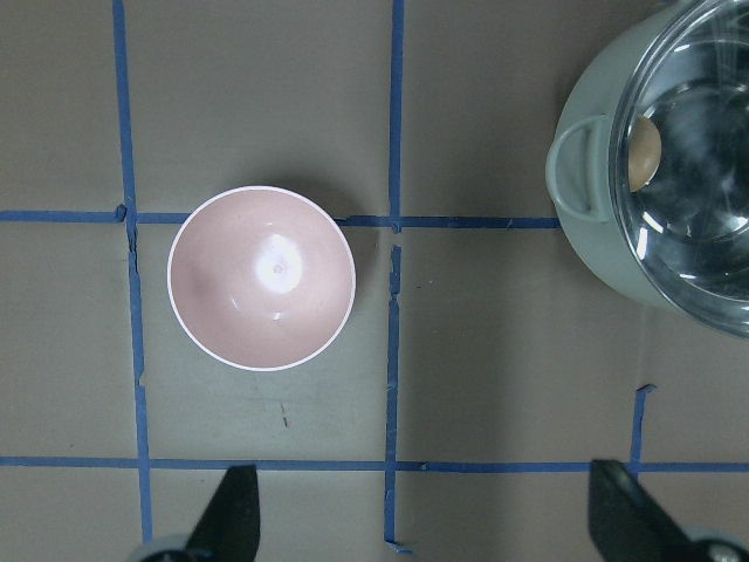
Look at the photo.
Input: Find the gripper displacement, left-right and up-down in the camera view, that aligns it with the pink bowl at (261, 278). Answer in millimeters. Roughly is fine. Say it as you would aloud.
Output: one hundred eighteen millimetres to the left, then twenty-seven millimetres up
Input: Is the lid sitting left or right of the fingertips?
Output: right
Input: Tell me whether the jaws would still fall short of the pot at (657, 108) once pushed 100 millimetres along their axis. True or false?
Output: true
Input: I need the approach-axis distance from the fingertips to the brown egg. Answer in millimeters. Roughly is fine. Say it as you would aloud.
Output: two hundred sixty-four millimetres
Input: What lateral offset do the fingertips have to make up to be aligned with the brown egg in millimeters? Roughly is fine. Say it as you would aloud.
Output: one hundred ninety-one millimetres to the right
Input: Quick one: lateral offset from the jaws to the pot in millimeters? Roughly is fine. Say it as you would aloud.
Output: two hundred sixteen millimetres to the right
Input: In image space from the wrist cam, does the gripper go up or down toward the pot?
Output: up
